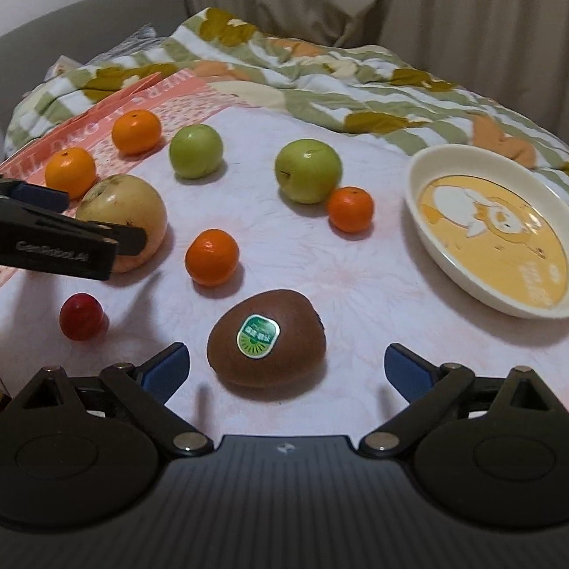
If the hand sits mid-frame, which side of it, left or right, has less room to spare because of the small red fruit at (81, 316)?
left
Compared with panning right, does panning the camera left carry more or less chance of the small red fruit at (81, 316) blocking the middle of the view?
more
